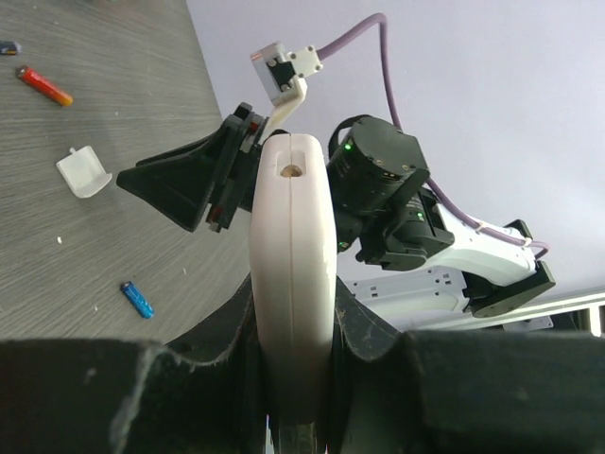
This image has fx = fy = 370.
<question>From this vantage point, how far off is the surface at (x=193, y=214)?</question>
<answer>30.8 cm</answer>
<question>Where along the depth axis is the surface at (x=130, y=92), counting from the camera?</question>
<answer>43.0 cm</answer>
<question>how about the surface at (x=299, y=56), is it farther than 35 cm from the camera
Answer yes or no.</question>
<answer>no</answer>
